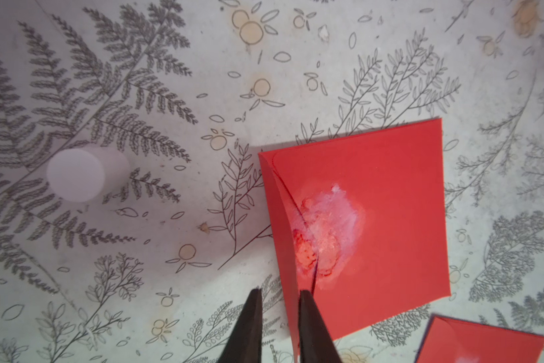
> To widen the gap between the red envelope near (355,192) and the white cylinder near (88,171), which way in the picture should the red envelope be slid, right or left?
right
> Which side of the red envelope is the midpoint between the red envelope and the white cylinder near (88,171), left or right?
left
